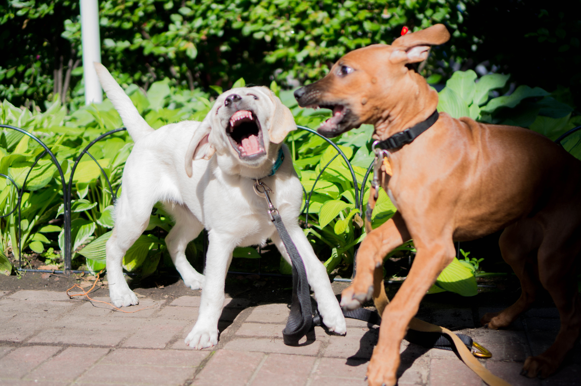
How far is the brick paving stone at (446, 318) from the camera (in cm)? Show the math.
Edge pixels: (419, 318), (472, 317)
Actual size: about 36.8 cm
Size in pixels = sqrt((472 - 419)^2 + (318 - 317)^2) = 53 px
Focal length: about 480 px
Depth = focal length * actual size / size in pixels = 480 * 36.8 / 53 = 333.3 cm
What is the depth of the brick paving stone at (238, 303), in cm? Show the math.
Edge pixels: (223, 302), (249, 303)
Actual size: about 20.1 cm
Size in pixels = sqrt((249 - 223)^2 + (303 - 302)^2) = 26 px
Depth = focal length * actual size / size in pixels = 480 * 20.1 / 26 = 371.1 cm
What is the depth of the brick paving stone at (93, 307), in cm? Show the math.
Edge pixels: (73, 310), (118, 312)
Actual size: about 33.8 cm
Size in pixels = sqrt((118 - 73)^2 + (312 - 310)^2) = 45 px
Depth = focal length * actual size / size in pixels = 480 * 33.8 / 45 = 360.5 cm
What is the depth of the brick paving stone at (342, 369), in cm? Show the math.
Edge pixels: (315, 371), (365, 372)
Actual size: about 27.4 cm
Size in pixels = sqrt((365 - 315)^2 + (372 - 371)^2) = 50 px
Depth = focal length * actual size / size in pixels = 480 * 27.4 / 50 = 263.0 cm
